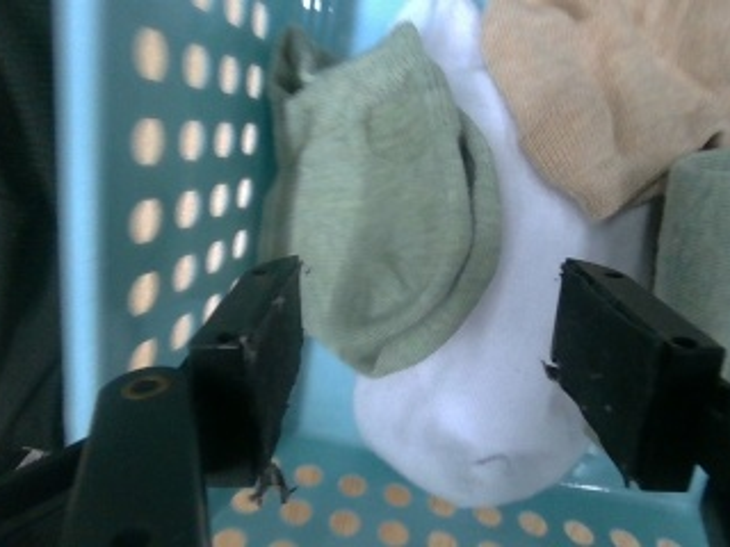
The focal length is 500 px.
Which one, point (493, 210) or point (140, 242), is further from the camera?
point (493, 210)

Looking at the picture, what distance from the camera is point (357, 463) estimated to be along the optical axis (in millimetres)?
172

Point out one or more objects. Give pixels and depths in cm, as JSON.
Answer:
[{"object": "tan sock", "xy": [630, 94], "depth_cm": 12.2}, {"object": "green sock", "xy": [388, 229], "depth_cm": 13.3}, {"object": "white sock", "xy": [468, 436], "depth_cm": 15.3}]

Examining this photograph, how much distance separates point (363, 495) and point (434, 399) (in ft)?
0.139

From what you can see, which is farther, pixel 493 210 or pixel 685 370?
pixel 493 210

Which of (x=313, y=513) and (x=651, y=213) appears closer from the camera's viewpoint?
(x=651, y=213)

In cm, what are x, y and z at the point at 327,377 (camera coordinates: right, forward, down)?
(-1.3, 17.6, 3.7)

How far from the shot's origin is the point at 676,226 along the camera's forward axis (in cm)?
11.2

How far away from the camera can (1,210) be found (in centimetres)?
19.3

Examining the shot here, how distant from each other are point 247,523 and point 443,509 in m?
0.062

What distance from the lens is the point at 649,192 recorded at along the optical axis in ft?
0.398

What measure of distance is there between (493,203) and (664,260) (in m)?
0.043

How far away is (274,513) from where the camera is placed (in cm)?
14.9

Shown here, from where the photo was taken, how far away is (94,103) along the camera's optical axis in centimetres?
7.8

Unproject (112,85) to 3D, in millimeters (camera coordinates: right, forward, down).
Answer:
(-41, 81, -30)

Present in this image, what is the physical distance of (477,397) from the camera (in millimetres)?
147

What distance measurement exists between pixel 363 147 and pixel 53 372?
0.197 meters

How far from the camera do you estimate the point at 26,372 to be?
9.12 inches
